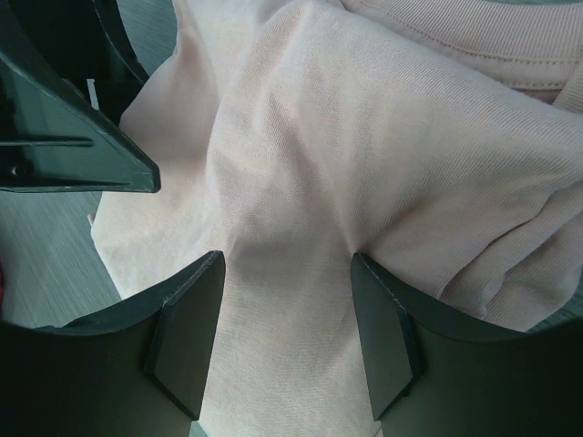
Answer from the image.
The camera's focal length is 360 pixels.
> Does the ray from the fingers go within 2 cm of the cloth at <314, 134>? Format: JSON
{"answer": false}
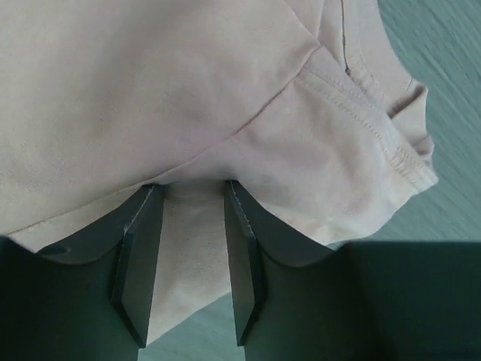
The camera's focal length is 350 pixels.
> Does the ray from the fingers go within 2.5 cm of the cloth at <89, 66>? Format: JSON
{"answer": false}
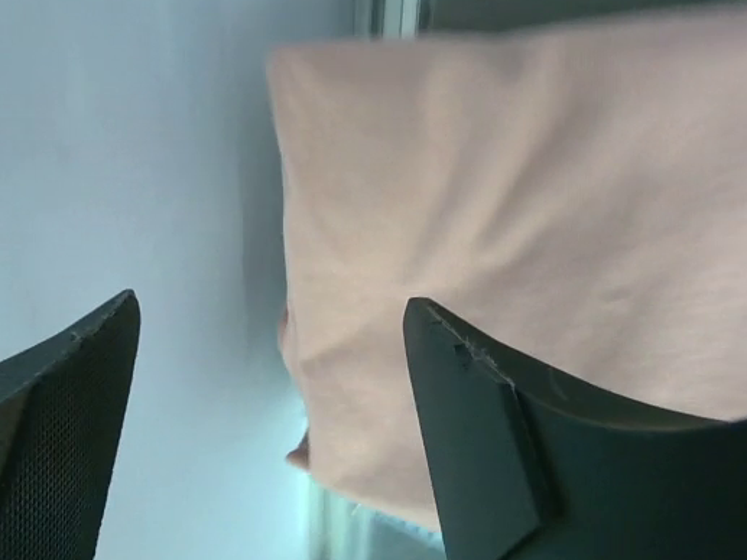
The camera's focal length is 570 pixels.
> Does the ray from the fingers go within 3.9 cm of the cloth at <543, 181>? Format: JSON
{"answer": false}
